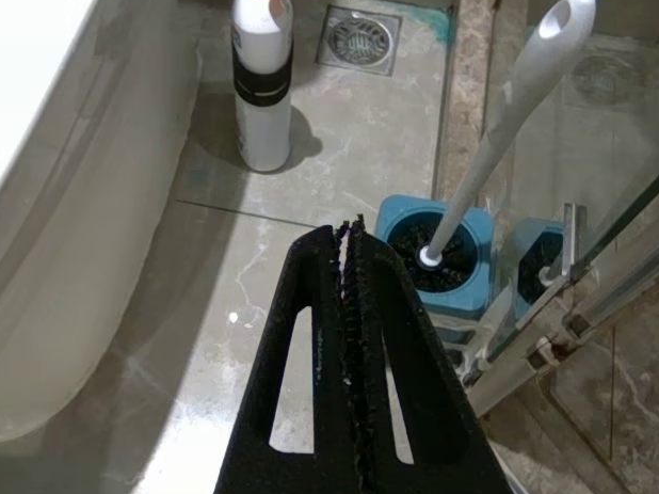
Pushing the floor drain to the white bottle moves it, in depth from the camera, closer
Vertical direction in the photo, the blue holder seen at (461, 303) to the white bottle: up.
toward the floor drain, the camera-relative depth direction for the blue holder seen at (461, 303): farther
In this photo, the way the floor drain must go, left or right, to reach the blue holder seen at (461, 303) is right.
In this photo, the way the floor drain must go, left or right, to reach the white bottle is left.
The answer for where the floor drain is vertically in the image relative to the blue holder seen at (461, 303) is up.
